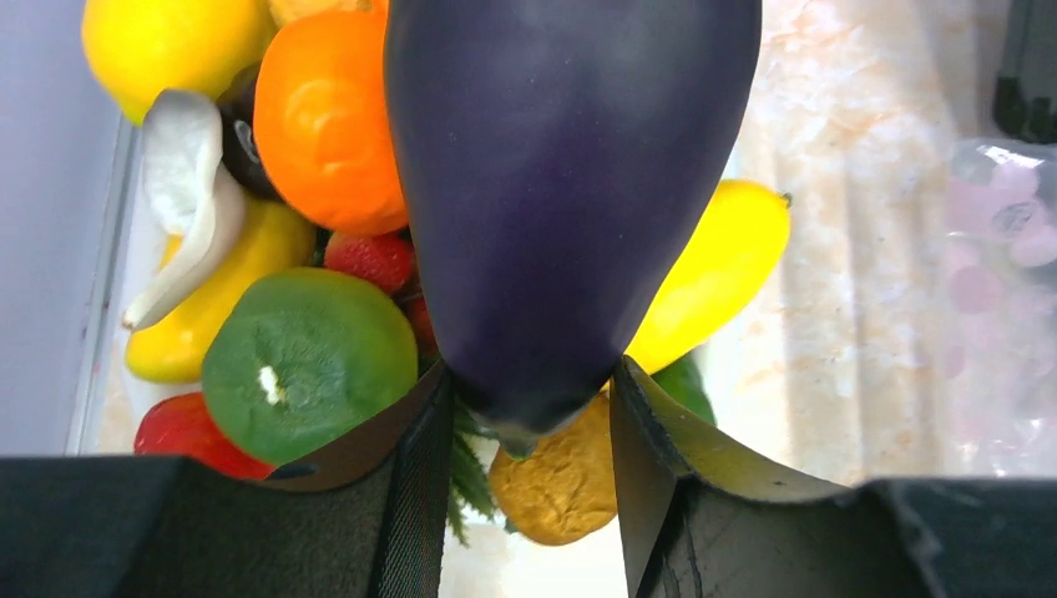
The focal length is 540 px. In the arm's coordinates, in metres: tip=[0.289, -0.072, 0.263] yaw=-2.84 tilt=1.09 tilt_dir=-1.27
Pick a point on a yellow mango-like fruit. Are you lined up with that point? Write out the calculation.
Yellow mango-like fruit: at (716, 267)
Going straight down, the gripper lands at: (537, 369)
Error right in the picture ≈ 0.067 m
Error up in the picture ≈ 0.042 m
Picture right, in the arm's axes = (cos(yaw), sin(yaw)) = (cos(-2.84), sin(-2.84)) = (-0.955, -0.297)
Picture up, in the arm's axes = (-sin(yaw), cos(yaw)) = (0.297, -0.955)
Move = error right × picture right + error up × picture up = 0.067 × (-0.955, -0.297) + 0.042 × (0.297, -0.955) = (-0.052, -0.060) m
Goal = tip + move = (0.289, -0.072) + (-0.052, -0.060) = (0.237, -0.132) m
Distance to move = √((-0.052)² + (-0.060)²) = 0.079 m
Lined up (within 0.02 m)? 0.079 ≥ 0.02, so no
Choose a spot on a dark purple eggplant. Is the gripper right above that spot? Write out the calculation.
Dark purple eggplant: at (561, 187)
Going straight down, the gripper lands at: (537, 369)
Error right in the picture ≈ 0.003 m
Error up in the picture ≈ 0.025 m
Picture right, in the arm's axes = (cos(yaw), sin(yaw)) = (cos(-2.84), sin(-2.84)) = (-0.955, -0.297)
Picture up, in the arm's axes = (-sin(yaw), cos(yaw)) = (0.297, -0.955)
Move = error right × picture right + error up × picture up = 0.003 × (-0.955, -0.297) + 0.025 × (0.297, -0.955) = (0.005, -0.025) m
Goal = tip + move = (0.289, -0.072) + (0.005, -0.025) = (0.294, -0.097) m
Distance to move = √(0.005² + (-0.025)²) = 0.025 m
Lined up (within 0.02 m)? 0.025 ≥ 0.02, so no
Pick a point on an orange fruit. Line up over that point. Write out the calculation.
Orange fruit: at (324, 118)
Going straight down, the gripper lands at: (537, 369)
Error right in the picture ≈ -0.073 m
Error up in the picture ≈ 0.085 m
Picture right, in the arm's axes = (cos(yaw), sin(yaw)) = (cos(-2.84), sin(-2.84)) = (-0.955, -0.297)
Picture up, in the arm's axes = (-sin(yaw), cos(yaw)) = (0.297, -0.955)
Move = error right × picture right + error up × picture up = -0.073 × (-0.955, -0.297) + 0.085 × (0.297, -0.955) = (0.095, -0.059) m
Goal = tip + move = (0.289, -0.072) + (0.095, -0.059) = (0.384, -0.131) m
Distance to move = √(0.095² + (-0.059)²) = 0.112 m
Lined up to begin with (within 0.02 m)? 0.112 ≥ 0.02, so no
